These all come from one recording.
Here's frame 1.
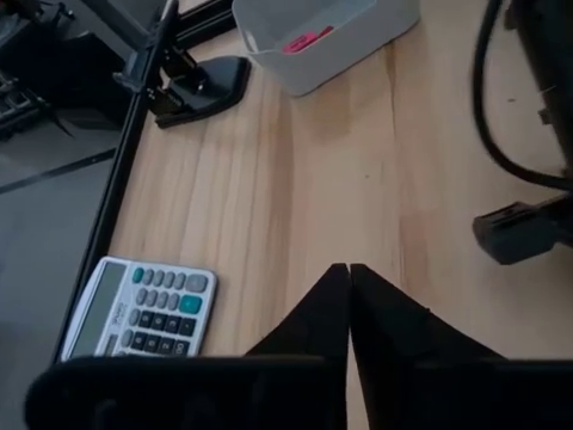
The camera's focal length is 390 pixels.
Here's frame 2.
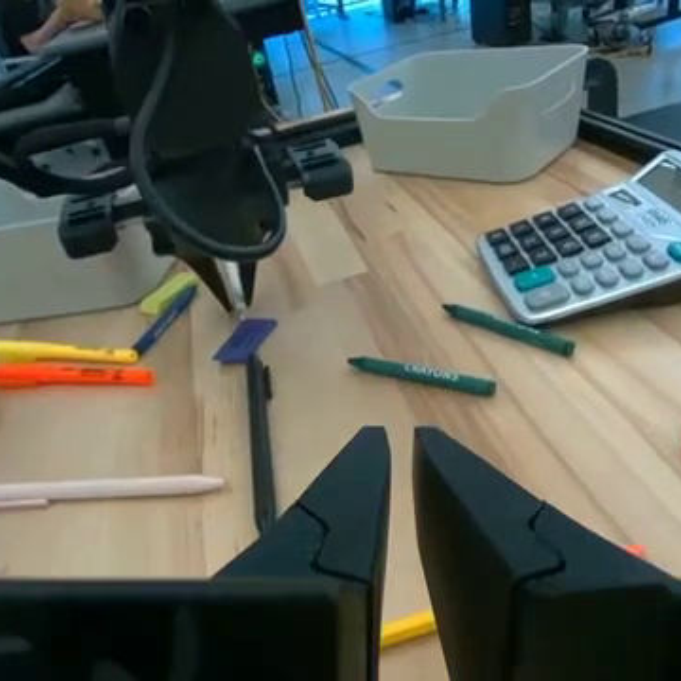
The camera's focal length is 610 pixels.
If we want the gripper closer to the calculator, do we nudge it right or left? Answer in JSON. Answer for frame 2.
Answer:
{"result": "right"}
